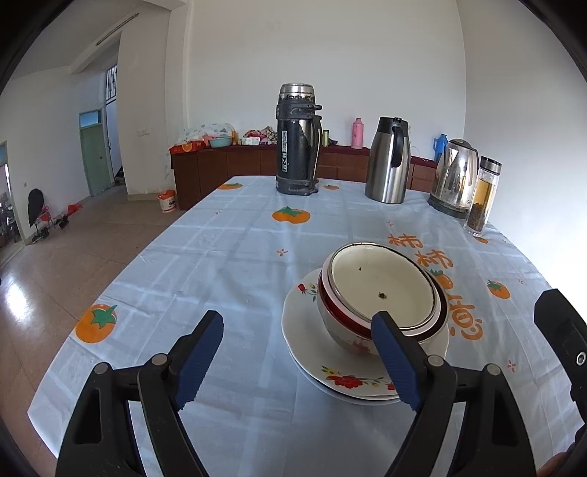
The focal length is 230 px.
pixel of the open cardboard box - Not found.
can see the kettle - Y.
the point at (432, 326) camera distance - 151 mm.
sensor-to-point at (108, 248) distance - 1913 mm.
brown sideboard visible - Y.
